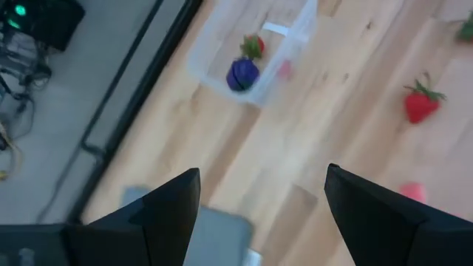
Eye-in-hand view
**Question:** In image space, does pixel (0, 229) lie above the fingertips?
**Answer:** No.

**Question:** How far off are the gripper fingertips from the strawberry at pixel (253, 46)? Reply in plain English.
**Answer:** Straight-line range from the fingertips to the strawberry at pixel (253, 46): 28.3 centimeters.

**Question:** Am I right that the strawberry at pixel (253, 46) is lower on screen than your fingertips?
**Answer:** No.

